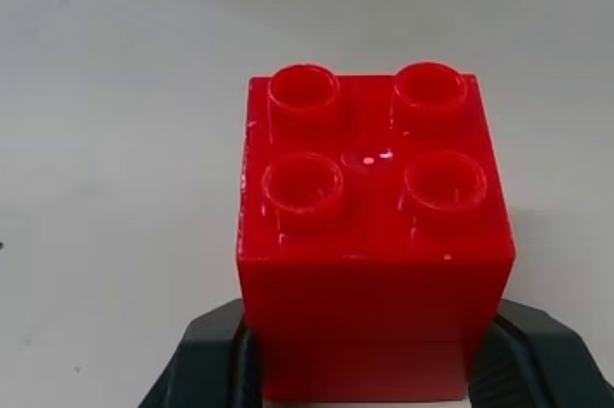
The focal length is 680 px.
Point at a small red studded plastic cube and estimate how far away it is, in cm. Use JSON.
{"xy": [378, 252], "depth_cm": 7.2}
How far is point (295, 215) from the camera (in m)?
0.072
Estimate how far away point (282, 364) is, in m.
0.087
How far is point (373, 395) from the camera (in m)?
0.094
